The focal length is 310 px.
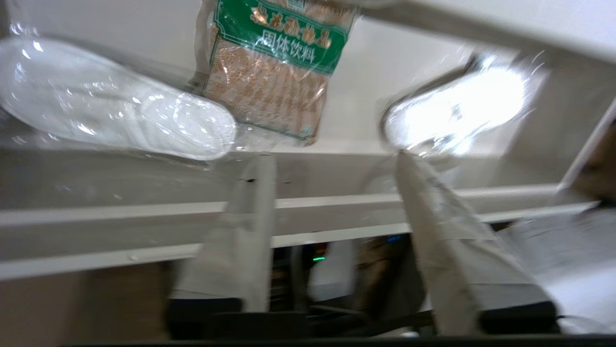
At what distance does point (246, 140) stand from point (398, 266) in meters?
1.12

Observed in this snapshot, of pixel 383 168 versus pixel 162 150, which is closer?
pixel 162 150

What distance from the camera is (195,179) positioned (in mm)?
445

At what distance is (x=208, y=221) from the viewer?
365 mm

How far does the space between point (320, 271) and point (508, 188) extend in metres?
0.56

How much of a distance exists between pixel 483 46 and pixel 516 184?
0.28 metres

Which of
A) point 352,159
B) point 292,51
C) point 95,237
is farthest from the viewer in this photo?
point 352,159

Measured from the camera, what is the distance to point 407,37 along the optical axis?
21.36 inches

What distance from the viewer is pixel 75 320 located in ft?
2.28

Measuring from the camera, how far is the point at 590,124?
0.64 meters

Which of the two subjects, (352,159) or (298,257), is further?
(298,257)

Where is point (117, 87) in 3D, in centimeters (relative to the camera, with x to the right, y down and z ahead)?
(-23.1, -10.9, 37.7)

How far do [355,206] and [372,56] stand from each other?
0.869 ft

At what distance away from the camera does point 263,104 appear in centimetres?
45.6

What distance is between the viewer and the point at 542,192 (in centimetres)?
63.0

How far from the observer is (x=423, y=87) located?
604 millimetres

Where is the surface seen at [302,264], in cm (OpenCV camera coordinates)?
(-1.7, 24.9, 91.3)

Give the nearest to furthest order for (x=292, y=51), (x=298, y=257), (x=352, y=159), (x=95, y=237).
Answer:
(x=95, y=237)
(x=292, y=51)
(x=352, y=159)
(x=298, y=257)

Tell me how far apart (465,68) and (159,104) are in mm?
556

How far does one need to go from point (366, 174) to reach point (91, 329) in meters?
0.81

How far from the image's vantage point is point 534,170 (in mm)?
721

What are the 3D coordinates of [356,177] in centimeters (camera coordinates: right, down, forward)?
(8.1, -0.1, 53.3)

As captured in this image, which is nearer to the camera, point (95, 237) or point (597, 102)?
point (95, 237)
